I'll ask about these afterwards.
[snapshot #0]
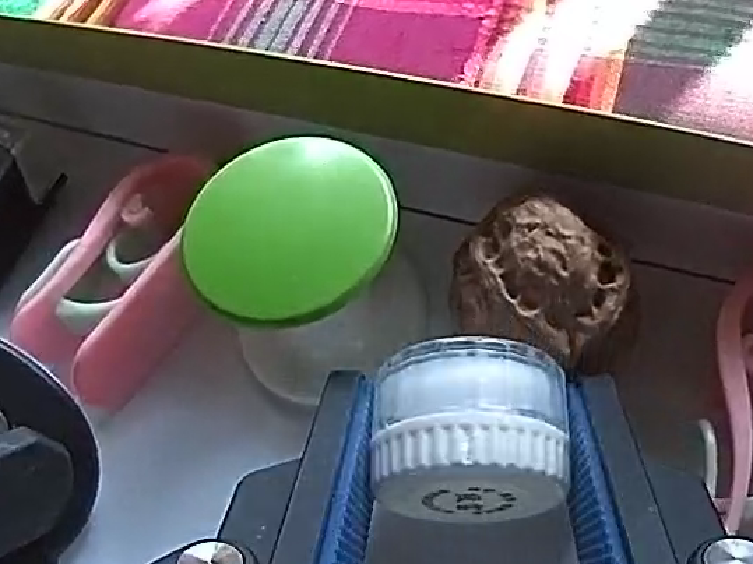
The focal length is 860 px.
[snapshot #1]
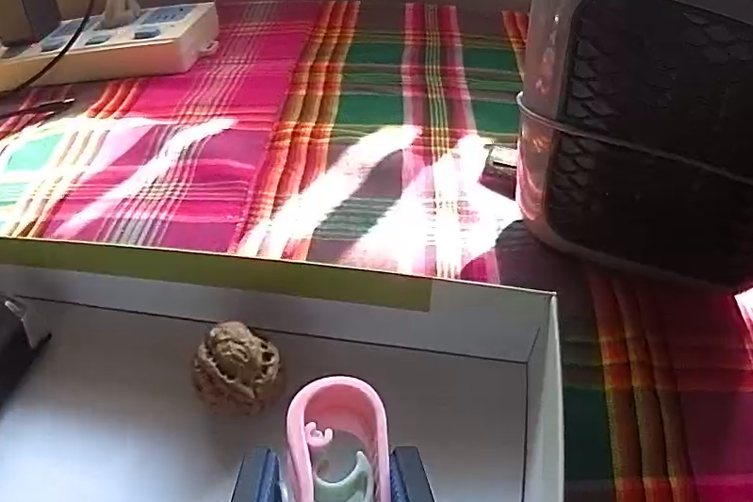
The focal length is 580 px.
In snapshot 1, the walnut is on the left.
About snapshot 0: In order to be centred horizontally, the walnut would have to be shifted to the left.
